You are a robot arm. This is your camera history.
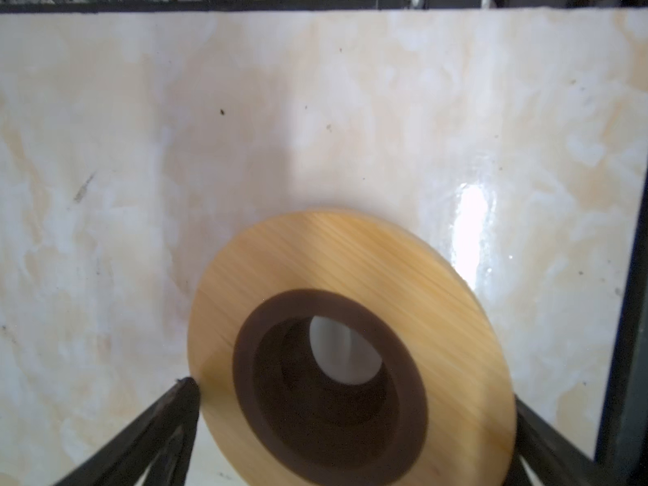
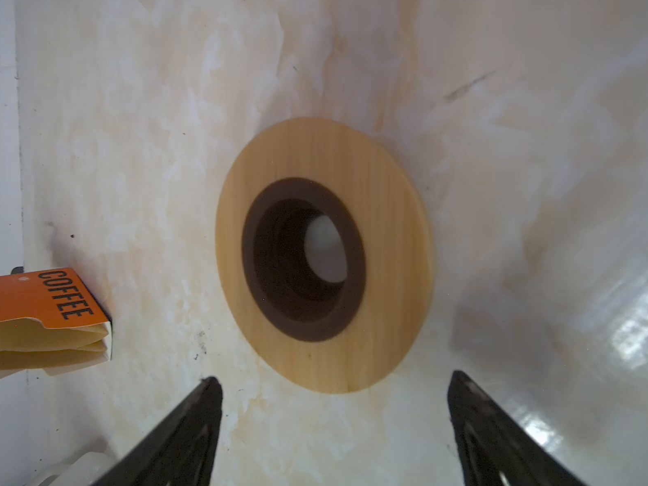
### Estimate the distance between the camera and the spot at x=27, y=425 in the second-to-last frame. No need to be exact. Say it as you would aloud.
one hundred forty millimetres

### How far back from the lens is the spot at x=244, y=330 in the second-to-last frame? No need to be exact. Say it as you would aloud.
eighty-three millimetres

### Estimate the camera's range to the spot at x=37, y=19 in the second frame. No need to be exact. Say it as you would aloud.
two hundred eighty-seven millimetres

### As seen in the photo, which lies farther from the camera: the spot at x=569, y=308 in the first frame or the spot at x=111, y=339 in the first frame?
the spot at x=111, y=339 in the first frame

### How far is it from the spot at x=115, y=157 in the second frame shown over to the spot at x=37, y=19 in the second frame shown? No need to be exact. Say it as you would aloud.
two hundred three millimetres

